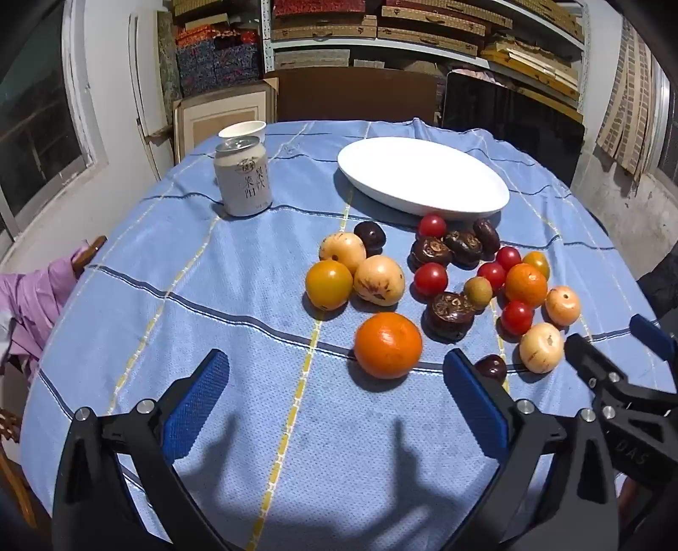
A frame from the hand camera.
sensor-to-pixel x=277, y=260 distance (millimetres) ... 251
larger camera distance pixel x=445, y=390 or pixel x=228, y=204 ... pixel x=228, y=204
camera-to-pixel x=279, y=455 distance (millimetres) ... 135
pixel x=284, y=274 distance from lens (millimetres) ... 239
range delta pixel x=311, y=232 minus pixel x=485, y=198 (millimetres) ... -48
